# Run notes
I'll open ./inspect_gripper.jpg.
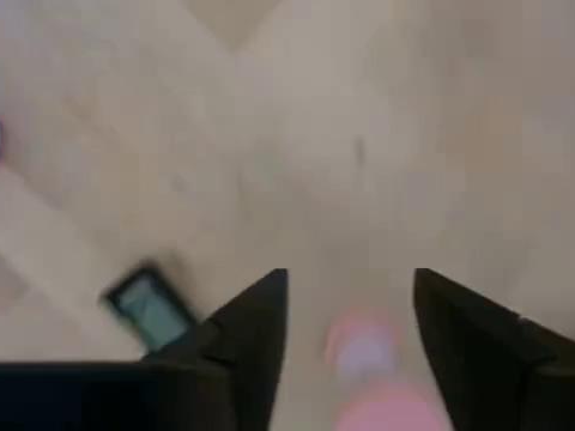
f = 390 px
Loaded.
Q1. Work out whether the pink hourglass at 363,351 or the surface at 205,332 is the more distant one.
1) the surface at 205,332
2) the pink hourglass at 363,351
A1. 2

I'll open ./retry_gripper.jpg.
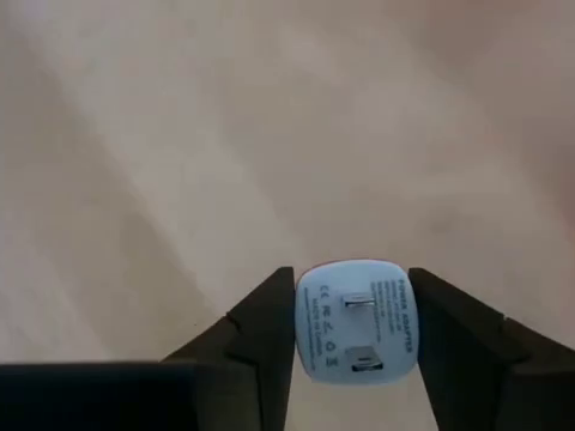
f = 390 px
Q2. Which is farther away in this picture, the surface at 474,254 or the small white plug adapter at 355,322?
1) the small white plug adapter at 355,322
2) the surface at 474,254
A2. 2

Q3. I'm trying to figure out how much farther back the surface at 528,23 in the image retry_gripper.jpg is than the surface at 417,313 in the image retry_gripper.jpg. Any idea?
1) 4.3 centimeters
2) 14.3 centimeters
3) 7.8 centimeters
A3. 3

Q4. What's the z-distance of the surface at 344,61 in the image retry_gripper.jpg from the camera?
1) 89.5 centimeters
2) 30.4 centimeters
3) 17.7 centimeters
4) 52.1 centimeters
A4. 3

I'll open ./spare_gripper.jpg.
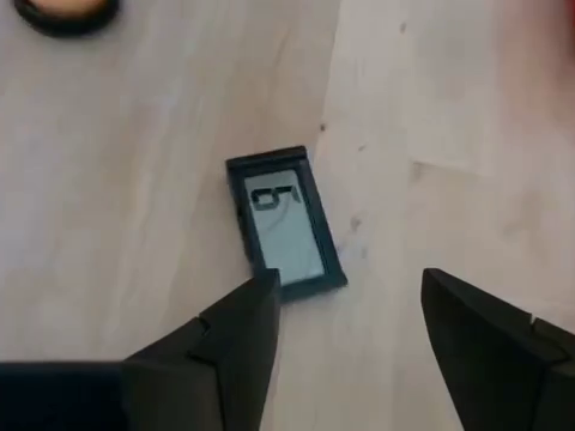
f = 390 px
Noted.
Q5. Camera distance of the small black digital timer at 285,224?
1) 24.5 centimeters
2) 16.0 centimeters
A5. 2

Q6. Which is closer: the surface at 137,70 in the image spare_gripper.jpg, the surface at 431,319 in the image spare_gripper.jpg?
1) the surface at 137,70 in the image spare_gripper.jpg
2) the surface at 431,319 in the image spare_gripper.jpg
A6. 2

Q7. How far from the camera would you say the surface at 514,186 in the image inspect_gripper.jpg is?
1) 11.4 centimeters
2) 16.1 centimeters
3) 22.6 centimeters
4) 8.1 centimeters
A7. 3

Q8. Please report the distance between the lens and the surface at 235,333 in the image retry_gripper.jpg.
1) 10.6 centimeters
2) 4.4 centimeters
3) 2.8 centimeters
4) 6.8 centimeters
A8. 4

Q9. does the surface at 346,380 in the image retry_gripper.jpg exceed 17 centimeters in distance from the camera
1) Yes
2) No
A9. 2

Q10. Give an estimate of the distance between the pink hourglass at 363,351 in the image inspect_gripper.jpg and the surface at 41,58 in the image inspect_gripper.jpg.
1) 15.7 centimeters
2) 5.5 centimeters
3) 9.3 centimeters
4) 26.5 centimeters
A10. 4

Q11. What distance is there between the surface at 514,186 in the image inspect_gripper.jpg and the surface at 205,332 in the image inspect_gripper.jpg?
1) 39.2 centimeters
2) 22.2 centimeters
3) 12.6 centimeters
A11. 2

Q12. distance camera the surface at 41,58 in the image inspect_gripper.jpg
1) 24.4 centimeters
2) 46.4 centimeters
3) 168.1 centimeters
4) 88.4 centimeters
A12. 1

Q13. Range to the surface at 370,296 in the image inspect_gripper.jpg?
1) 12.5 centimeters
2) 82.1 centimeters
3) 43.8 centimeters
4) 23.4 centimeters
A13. 4

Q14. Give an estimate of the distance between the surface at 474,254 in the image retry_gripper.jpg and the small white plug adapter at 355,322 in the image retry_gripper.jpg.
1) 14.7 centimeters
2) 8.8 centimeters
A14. 2

